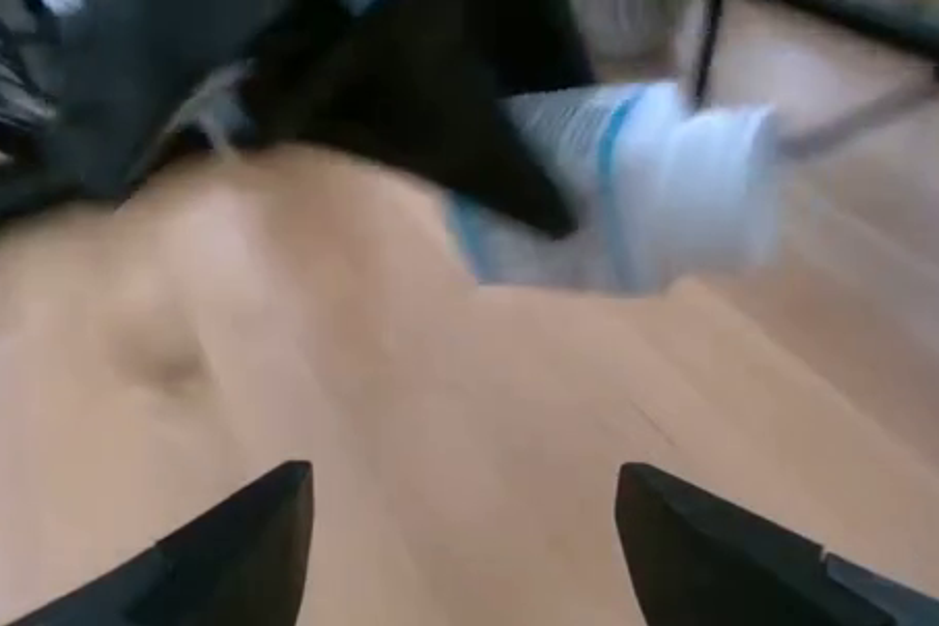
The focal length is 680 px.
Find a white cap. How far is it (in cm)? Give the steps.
Pixel: (714, 195)
Opposite edges: (700, 115), (709, 272)
Span in the image = √((709 - 700)² + (272 - 115)²) = 157 px
True span ≈ 3.6 cm
Distance from the camera = focal length × true span / span in the image = 680 × 3.6 / 157 = 15.6 cm
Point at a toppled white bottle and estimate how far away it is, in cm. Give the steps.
Pixel: (664, 168)
Opposite edges: (614, 88), (614, 293)
Span in the image = 293 - 88 = 205 px
True span ≈ 5.0 cm
Distance from the camera = focal length × true span / span in the image = 680 × 5.0 / 205 = 16.6 cm
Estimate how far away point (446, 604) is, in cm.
24.6
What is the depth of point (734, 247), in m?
0.151
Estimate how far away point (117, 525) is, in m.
0.287
